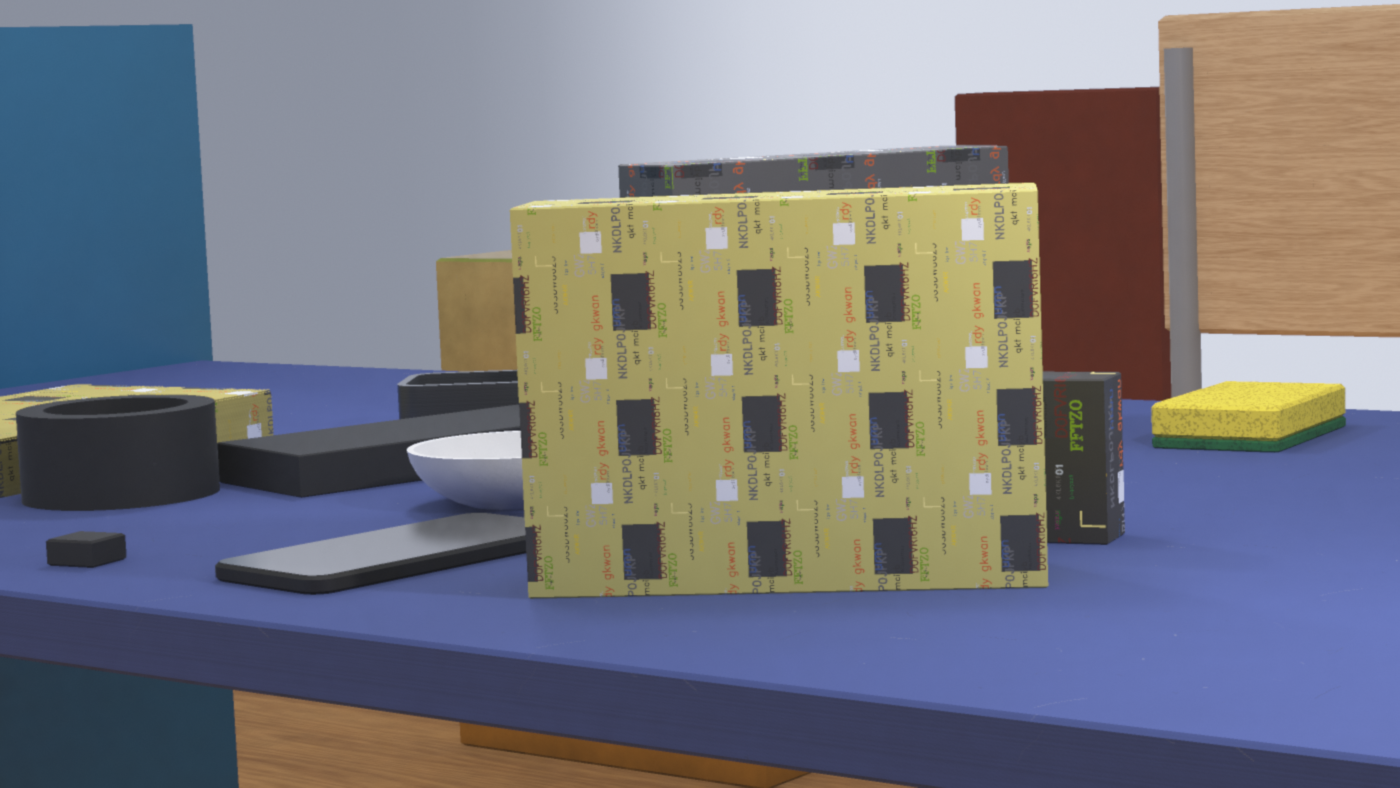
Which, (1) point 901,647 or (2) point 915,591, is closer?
(1) point 901,647

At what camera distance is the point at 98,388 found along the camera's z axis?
5.794 feet

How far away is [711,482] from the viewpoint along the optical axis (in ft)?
3.781

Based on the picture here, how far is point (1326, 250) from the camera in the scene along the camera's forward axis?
253.1cm

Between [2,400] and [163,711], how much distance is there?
0.573 metres

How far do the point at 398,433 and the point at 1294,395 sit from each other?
1.596ft

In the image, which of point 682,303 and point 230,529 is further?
point 230,529

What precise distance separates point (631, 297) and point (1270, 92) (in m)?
1.514

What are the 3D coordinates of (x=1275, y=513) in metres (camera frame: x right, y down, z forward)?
(0.263, 0.055, 1.303)

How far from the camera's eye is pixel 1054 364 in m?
4.469

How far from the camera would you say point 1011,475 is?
1.139 metres

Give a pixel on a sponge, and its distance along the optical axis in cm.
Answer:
[1248, 416], 150.1 cm

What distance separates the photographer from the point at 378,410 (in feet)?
6.104

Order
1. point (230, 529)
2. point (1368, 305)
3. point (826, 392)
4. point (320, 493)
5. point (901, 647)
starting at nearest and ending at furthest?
1. point (901, 647)
2. point (826, 392)
3. point (230, 529)
4. point (320, 493)
5. point (1368, 305)

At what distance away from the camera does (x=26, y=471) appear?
1.484 meters

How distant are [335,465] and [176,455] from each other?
0.082m

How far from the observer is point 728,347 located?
1145 mm

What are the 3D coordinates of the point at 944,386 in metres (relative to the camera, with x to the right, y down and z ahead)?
(0.098, -0.003, 1.138)
